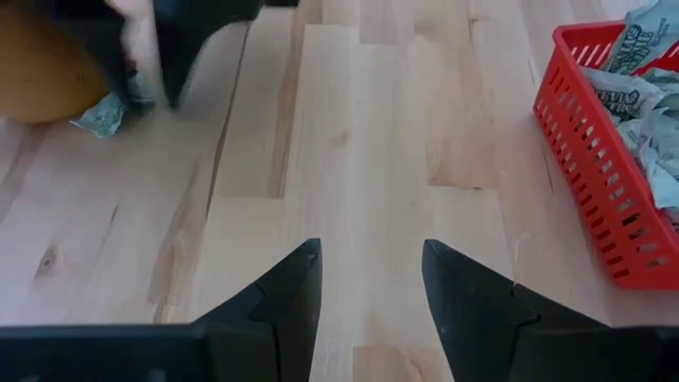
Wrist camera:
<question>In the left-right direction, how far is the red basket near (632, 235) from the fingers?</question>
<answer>Close to 5.1 inches to the right.</answer>
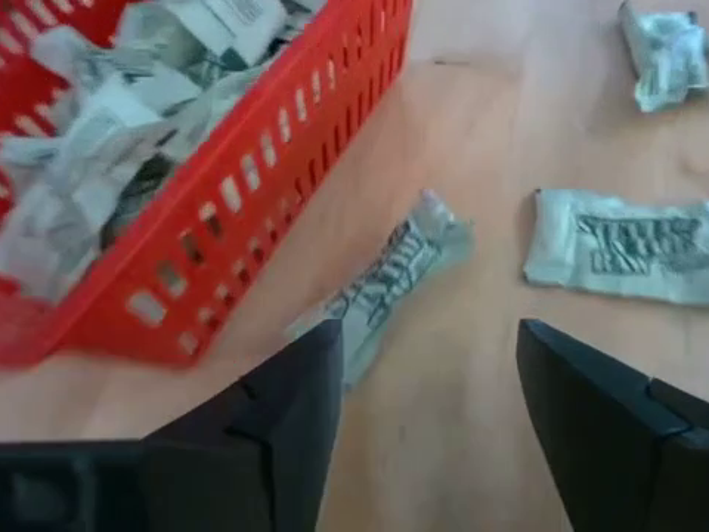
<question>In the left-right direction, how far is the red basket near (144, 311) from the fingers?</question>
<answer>Close to 2.3 inches to the left.</answer>
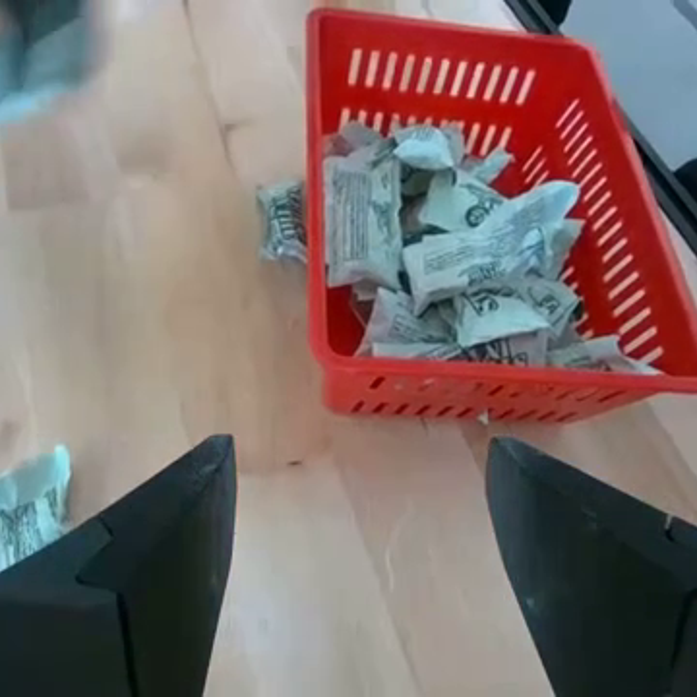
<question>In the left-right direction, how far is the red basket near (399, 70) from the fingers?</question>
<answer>Close to 1.0 inches to the right.</answer>
